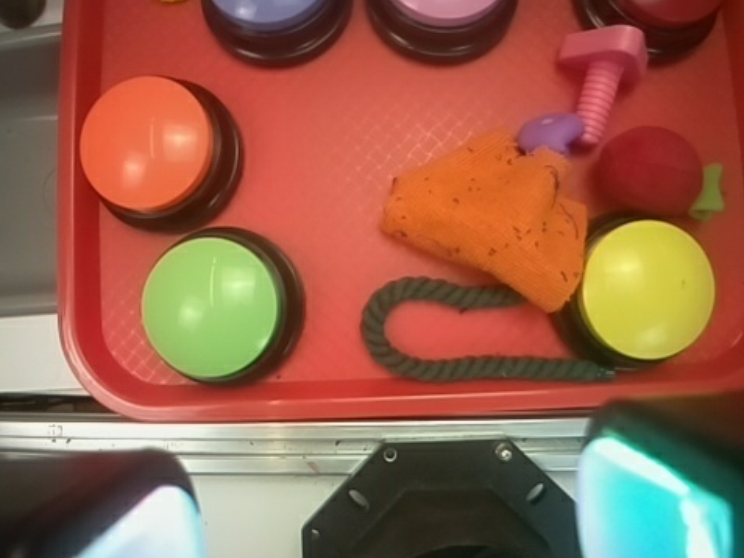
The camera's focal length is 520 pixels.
If an object at the centre and the orange cloth seen at [485, 217] were listed from right to left, would the orange cloth seen at [485, 217] be listed after or before the centre object? Format: JSON
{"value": "before"}
Which direction, left or right, would you tug the pink bolt seen at [601, 77] to get it nearer the middle of the image? Format: JSON
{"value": "left"}
